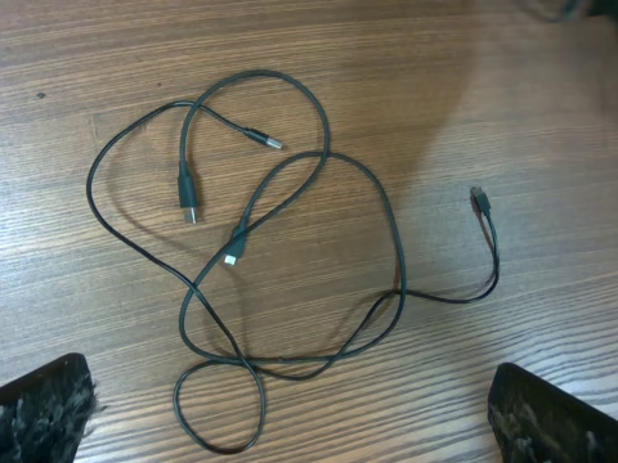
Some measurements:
[request] In three-dimensional space, how far apart are pixel (245,124) and pixel (298,238)? Tell me briefly.
[reply] roughly 10.6 centimeters
[request] In three-dimensional space, how far apart are pixel (52,45) and pixel (616,93)? Tell me briefly.
[reply] roughly 52.5 centimeters
[request] In three-dimensional space, how far apart are pixel (591,418) and pixel (10,68)? Tell me briefly.
[reply] roughly 38.9 centimeters
[request] is pixel (10,68) closer than 50 centimeters to the camera
Write 1 for yes and 0 for no.
[reply] 1
[request] Which is nearer to the camera, would you say: pixel (240,273) or pixel (616,93)? Answer in a sentence.
[reply] Pixel (240,273) is nearer.
[request] What distance is pixel (591,418) from the camera at? Tell me briefly.
[reply] 6.8 centimeters, roughly.
[request] Depth reading at pixel (245,124)? Answer in a sentence.
[reply] It's 34.6 centimeters away.
[request] quick q: pixel (52,45) under 10 centimeters from the cam? Write 1 for yes and 0 for no.
[reply] 0
